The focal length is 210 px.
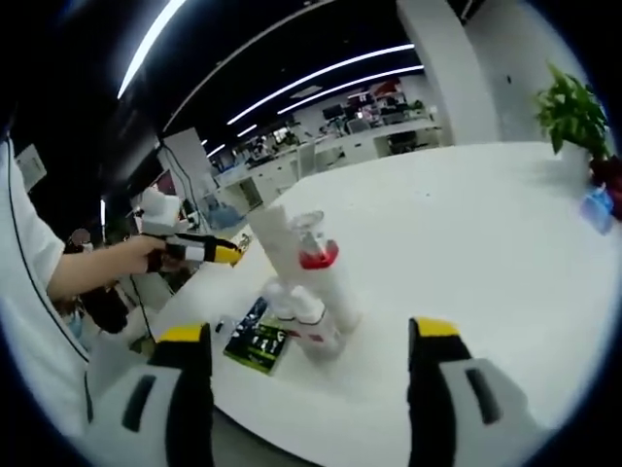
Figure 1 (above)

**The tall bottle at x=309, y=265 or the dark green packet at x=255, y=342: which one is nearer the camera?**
tall bottle

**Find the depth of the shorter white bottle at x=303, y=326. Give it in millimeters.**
202

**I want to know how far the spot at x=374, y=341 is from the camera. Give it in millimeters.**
224

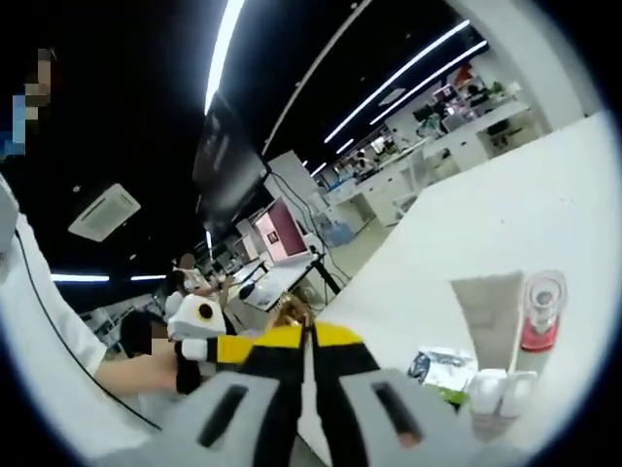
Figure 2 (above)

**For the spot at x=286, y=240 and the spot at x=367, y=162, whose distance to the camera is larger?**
spot at x=367, y=162

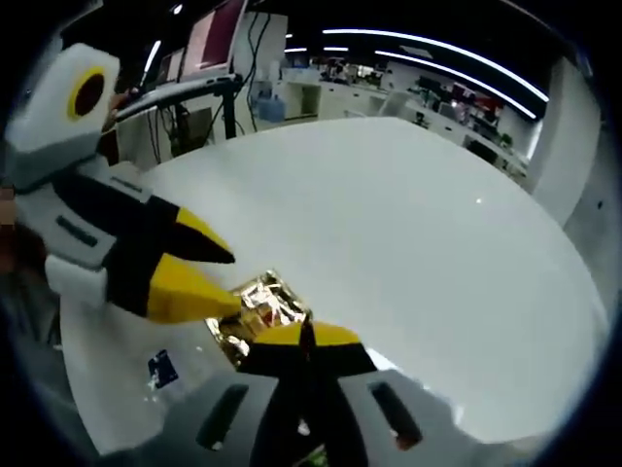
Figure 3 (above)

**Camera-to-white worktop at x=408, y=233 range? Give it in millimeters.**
196

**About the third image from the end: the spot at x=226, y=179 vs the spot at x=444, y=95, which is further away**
spot at x=226, y=179

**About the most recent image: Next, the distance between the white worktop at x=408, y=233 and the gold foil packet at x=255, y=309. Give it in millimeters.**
164

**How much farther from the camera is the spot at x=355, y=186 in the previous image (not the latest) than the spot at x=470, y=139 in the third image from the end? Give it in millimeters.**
1947

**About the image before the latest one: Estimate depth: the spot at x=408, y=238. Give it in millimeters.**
654

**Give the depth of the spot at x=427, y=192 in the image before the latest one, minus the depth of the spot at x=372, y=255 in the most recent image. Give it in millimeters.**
771

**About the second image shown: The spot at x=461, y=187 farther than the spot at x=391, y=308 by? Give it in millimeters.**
262

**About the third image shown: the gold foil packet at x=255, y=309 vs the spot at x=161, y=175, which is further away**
spot at x=161, y=175

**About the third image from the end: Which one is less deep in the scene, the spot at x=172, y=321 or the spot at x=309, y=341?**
spot at x=309, y=341

